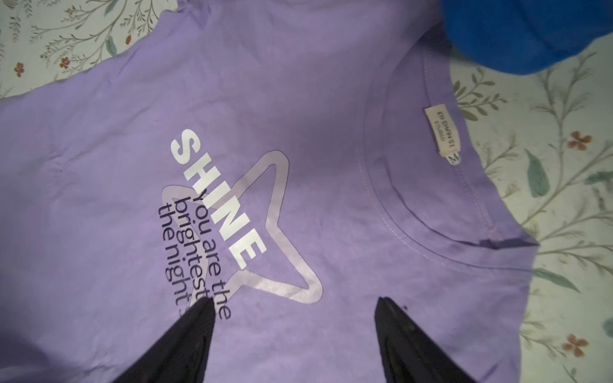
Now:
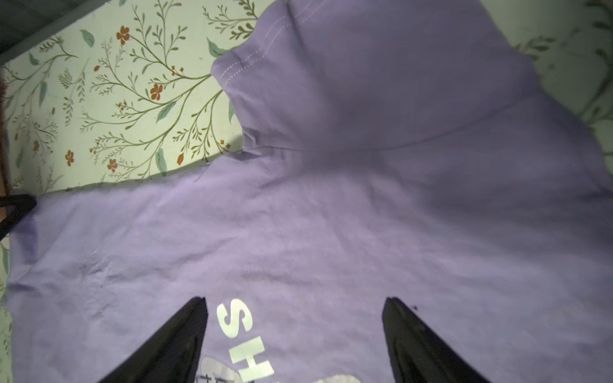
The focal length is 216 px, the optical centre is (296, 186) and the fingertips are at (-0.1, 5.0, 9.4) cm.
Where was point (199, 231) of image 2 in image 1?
[149, 87]
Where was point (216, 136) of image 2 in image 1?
[157, 14]
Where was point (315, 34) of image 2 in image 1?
out of view
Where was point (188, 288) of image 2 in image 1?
[143, 139]
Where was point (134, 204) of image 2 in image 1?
[89, 86]
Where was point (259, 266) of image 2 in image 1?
[200, 98]
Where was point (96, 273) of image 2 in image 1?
[54, 158]
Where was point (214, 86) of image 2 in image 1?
out of view
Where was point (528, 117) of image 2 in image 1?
out of view
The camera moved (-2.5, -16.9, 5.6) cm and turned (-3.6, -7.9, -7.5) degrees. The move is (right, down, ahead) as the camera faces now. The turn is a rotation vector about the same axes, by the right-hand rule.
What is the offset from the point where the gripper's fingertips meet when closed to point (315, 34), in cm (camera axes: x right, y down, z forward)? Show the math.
In image 1: out of view, so can't triangulate
Depth by eye ≈ 15.6 cm
Right of the camera ≈ 1.4 cm
Down from the camera ≈ -10.4 cm
From the fingertips = (right, down, depth) - fingertips = (1.4, -10.4, 15.6) - (-0.1, 5.0, 9.4) = (1.5, -15.4, 6.2) cm
Between the fingers? no
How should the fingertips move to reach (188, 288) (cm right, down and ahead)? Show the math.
In image 1: (143, 139)
Lens distortion: small
With the camera's turn undone = (143, 139) rotated by (3.6, 7.9, 7.5) degrees = (189, 112)
Disparity in y = 112 - 288 = -176 px
Pixels from centre = 112 - 186 = -74 px
Depth = (focal length × move down - pixels from centre × move ahead) / disparity = (216 × (-16.9) - (-74) × 5.6) / (-176) = (-3650.4 - (-414.4)) / (-176) = -3236 / (-176) = 18.4 cm
Right of the camera ≈ -9.2 cm
Down from the camera ≈ 8.1 cm
From the fingertips = (right, down, depth) - fingertips = (-9.2, 8.1, 18.4) - (-0.1, 5.0, 9.4) = (-9.1, 3.1, 9.0) cm
Between the fingers? no
